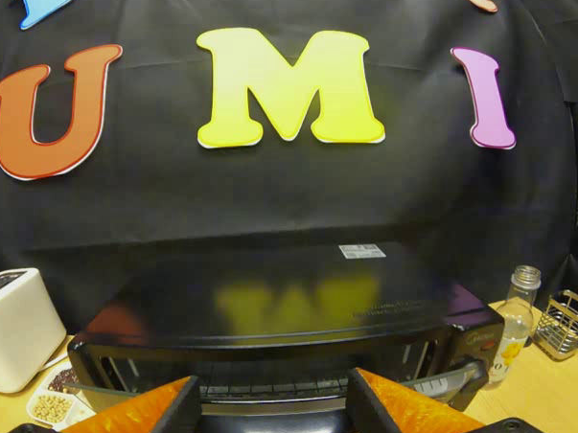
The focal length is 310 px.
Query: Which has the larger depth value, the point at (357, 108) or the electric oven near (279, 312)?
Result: The point at (357, 108)
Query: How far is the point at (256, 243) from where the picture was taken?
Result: 50.7 cm
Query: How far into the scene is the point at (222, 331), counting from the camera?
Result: 17.9 cm
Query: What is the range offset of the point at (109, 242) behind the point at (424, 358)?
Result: 27.0 cm
